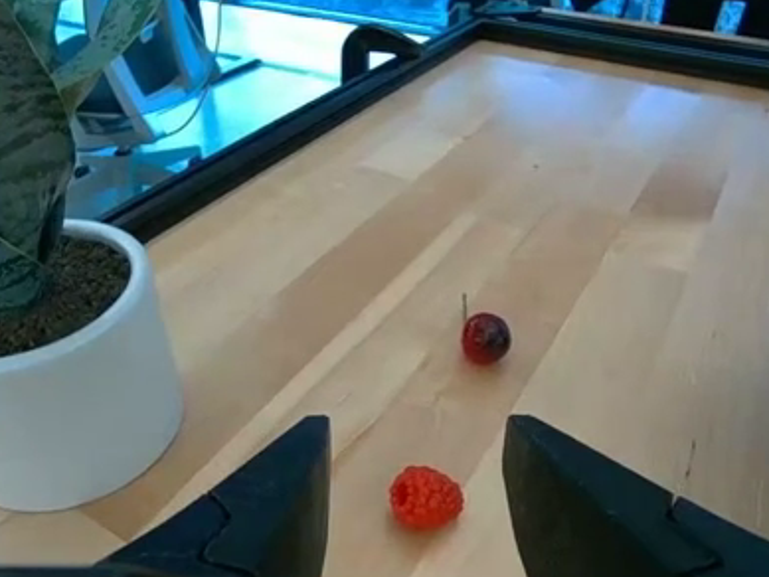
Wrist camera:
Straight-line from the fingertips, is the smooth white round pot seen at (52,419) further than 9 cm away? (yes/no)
Yes.

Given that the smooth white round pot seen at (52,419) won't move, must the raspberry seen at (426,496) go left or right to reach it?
left

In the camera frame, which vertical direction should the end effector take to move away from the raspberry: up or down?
up

